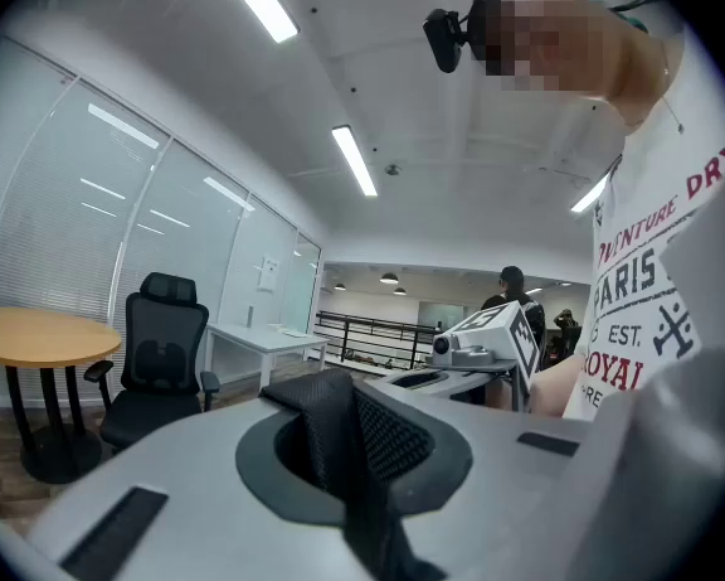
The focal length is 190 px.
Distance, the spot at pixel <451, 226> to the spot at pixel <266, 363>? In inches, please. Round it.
about 134 inches
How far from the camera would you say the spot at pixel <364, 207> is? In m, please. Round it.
about 3.52 metres
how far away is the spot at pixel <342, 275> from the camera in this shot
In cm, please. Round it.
about 491 centimetres
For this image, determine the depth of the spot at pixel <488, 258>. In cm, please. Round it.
about 294 centimetres
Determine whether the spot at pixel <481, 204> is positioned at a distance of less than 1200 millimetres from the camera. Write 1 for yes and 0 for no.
0
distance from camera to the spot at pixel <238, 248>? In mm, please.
about 1913 millimetres
